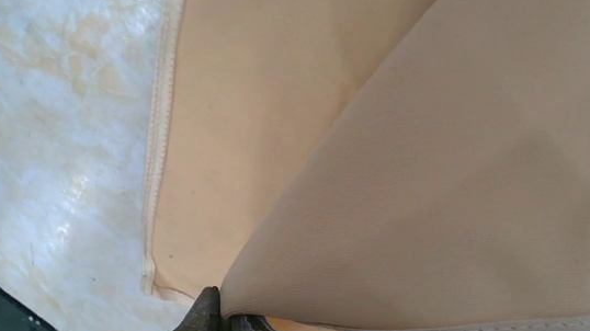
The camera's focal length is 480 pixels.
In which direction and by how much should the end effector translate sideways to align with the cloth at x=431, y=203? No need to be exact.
Right: 7 centimetres.
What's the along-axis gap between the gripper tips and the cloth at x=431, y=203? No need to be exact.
3 centimetres.
